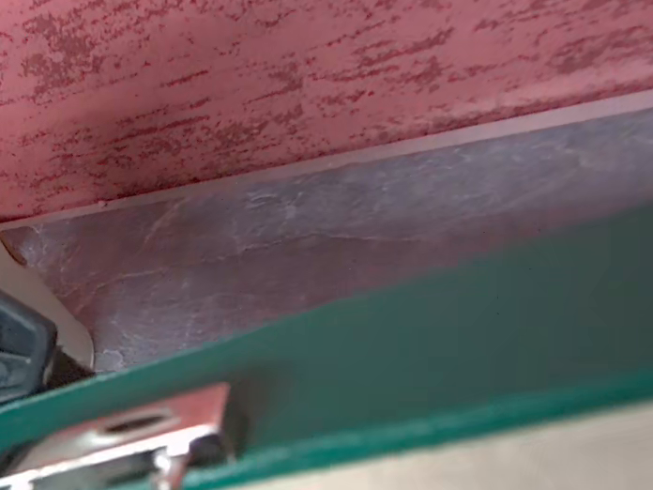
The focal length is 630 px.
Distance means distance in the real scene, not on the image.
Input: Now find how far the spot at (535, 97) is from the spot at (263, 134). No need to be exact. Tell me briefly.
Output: Estimated: 16 cm.
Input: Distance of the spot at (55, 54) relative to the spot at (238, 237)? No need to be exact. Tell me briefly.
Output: The distance is about 18 cm.
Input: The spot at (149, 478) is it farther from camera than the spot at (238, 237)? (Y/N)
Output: N
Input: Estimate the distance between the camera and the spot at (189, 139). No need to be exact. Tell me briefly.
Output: I'd estimate 46 cm.
